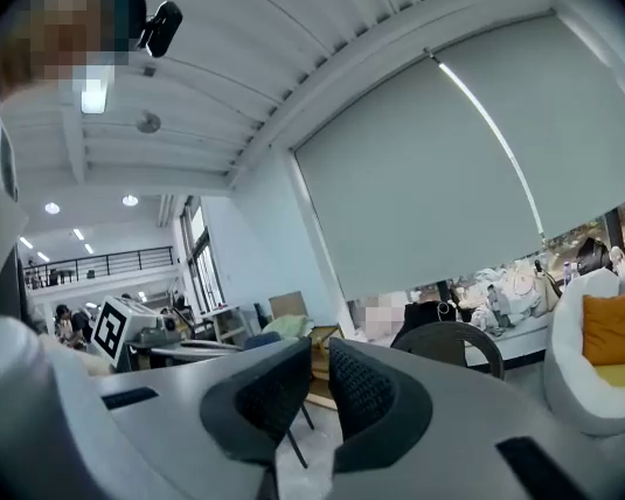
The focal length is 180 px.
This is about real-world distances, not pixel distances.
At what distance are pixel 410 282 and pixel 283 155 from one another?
5.811 ft

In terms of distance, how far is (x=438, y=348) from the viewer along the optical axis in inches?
27.52

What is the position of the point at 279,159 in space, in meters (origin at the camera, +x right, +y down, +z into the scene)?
(-0.356, -0.975, 1.773)

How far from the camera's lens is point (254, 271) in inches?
90.00

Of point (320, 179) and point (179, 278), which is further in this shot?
point (179, 278)

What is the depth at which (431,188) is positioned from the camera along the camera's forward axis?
1117 mm

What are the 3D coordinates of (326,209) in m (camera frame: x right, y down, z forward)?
(0.137, -0.399, 1.712)

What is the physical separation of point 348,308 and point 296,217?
1.060m

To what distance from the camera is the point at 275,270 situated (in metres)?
2.001

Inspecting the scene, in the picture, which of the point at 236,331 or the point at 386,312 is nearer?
the point at 386,312

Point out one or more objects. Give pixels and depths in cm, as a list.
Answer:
- chair [448,339]: 68.1 cm

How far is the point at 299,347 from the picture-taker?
8.9 centimetres

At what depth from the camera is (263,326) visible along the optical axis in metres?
2.204

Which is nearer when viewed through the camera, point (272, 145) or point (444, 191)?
point (444, 191)

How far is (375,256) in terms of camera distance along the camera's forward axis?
1457 mm

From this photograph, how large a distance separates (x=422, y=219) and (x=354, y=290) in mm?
868

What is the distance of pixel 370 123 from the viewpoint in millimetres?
1318

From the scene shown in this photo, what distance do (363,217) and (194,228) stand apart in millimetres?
5163
